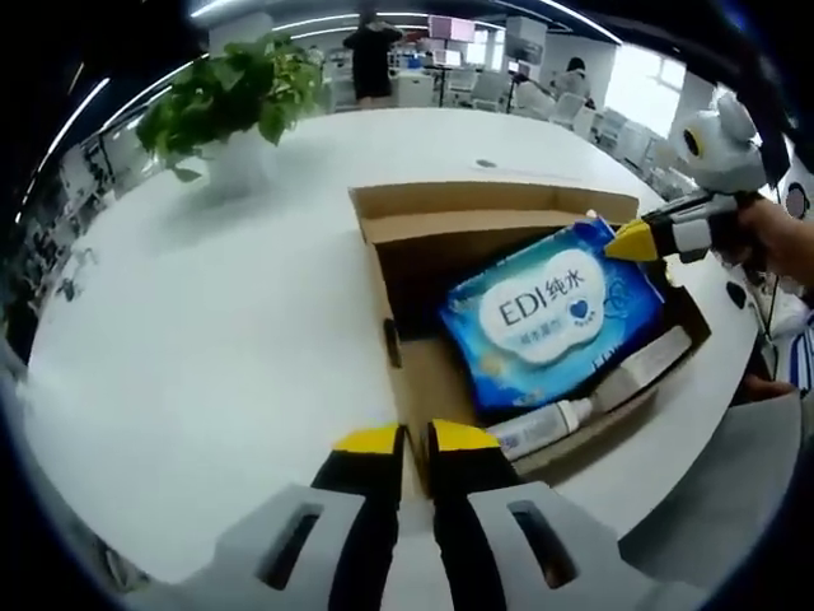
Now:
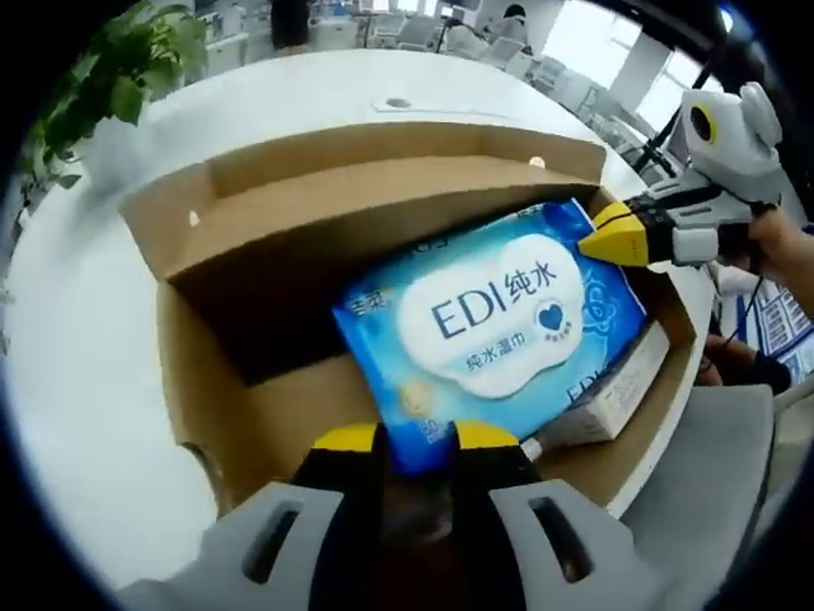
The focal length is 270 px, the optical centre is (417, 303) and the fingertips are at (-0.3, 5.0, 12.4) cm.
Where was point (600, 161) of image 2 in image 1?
[634, 207]
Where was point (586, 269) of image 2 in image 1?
[610, 271]
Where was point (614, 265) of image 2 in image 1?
[634, 263]
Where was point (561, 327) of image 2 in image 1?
[586, 316]
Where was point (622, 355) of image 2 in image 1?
[640, 335]
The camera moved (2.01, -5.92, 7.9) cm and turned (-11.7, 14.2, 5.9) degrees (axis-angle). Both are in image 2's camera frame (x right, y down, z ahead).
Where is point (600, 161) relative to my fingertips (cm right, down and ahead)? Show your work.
Match in image 1: (634, 207)
Lens distortion: too large to triangulate
Depth by eye ≈ 17.0 cm
Right of the camera ≈ 16.1 cm
Down from the camera ≈ -12.5 cm
From the fingertips = (right, down, depth) − fingertips = (16.1, -12.5, 17.0) − (-0.3, 5.0, 12.4) = (16.4, -17.5, 4.6) cm
Would the fingertips close on that exact spot? no
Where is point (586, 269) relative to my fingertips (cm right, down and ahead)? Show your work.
Match in image 1: (610, 271)
Lens distortion: too large to triangulate
Depth by eye ≈ 14.4 cm
Right of the camera ≈ 10.7 cm
Down from the camera ≈ -2.2 cm
From the fingertips = (right, down, depth) − fingertips = (10.7, -2.2, 14.4) − (-0.3, 5.0, 12.4) = (11.0, -7.2, 2.0) cm
Would the fingertips close on that exact spot? no
